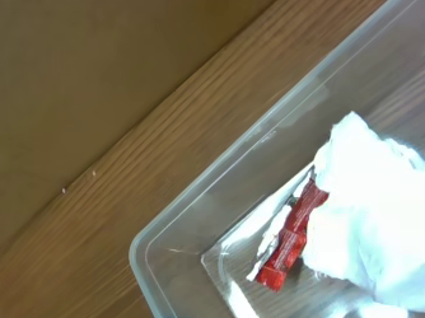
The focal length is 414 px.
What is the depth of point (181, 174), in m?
0.429
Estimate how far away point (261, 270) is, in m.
0.324
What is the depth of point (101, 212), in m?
0.480
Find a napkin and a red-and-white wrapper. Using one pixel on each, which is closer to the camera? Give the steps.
Napkin: at (421, 243), depth ~ 26.7 cm
Red-and-white wrapper: at (288, 230), depth ~ 32.4 cm
Compare the depths: 26.7 < 32.4
Answer: napkin
